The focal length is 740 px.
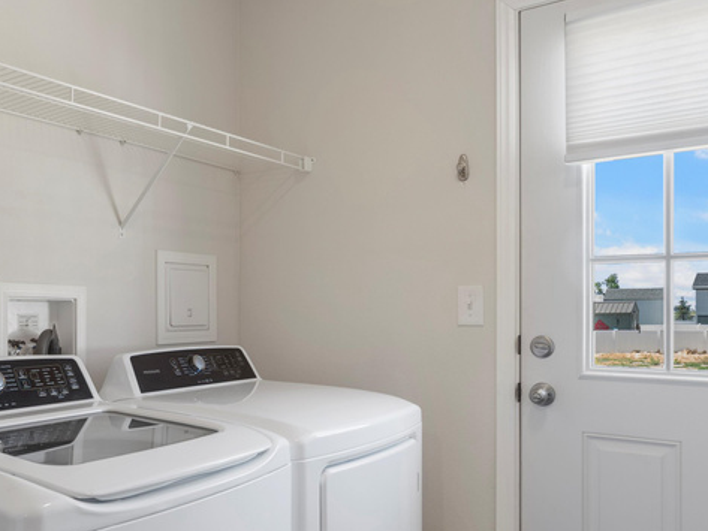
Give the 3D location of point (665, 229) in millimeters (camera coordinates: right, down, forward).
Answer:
(781, -86, 2123)

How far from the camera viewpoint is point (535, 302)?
2.23 m

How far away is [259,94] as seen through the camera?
2725 millimetres

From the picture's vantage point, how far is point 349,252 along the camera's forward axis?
2491mm

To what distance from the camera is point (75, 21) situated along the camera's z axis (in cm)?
205

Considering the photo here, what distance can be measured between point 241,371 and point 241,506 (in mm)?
984

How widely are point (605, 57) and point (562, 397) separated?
0.93 m

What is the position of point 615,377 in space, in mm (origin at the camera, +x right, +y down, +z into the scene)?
(678, 308, 2144)

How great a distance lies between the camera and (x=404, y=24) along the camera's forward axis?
2.45 metres

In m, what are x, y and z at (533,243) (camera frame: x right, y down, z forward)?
(0.49, -0.06, 2.24)

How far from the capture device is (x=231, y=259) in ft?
8.83

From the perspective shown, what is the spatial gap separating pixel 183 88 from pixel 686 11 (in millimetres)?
1443

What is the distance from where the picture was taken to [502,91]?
7.42ft

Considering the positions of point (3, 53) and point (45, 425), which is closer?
point (45, 425)

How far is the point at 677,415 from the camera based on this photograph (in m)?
2.07

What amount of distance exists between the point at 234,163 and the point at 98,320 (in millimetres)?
869

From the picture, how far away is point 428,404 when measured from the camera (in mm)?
2325

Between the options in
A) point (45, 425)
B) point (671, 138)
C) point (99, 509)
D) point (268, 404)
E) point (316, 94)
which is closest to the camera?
point (99, 509)

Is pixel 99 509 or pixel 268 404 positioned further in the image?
pixel 268 404

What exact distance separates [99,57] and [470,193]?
117 centimetres

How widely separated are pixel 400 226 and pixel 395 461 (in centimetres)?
85

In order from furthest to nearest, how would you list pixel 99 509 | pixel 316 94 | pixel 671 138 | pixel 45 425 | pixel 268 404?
1. pixel 316 94
2. pixel 671 138
3. pixel 268 404
4. pixel 45 425
5. pixel 99 509
